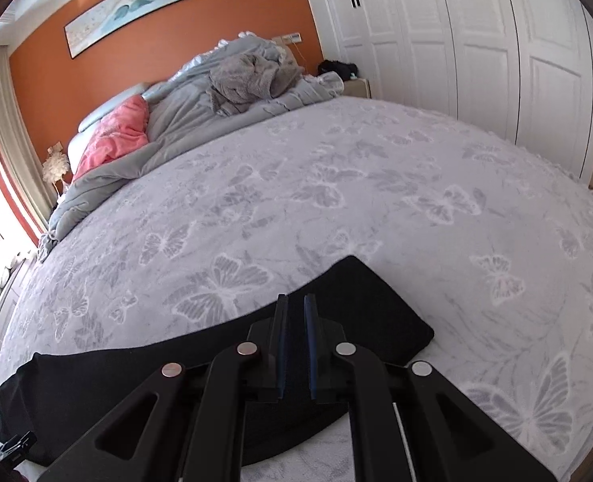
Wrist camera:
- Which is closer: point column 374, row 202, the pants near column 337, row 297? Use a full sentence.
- In the depth comparison of point column 374, row 202 and the pants near column 337, row 297, the closer one is the pants near column 337, row 297.
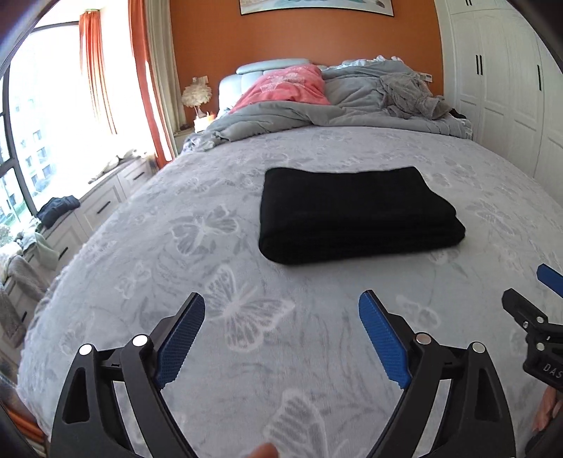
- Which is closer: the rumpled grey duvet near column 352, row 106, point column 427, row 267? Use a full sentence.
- In the depth comparison of the rumpled grey duvet near column 352, row 106 and point column 427, row 267, the closer one is point column 427, row 267.
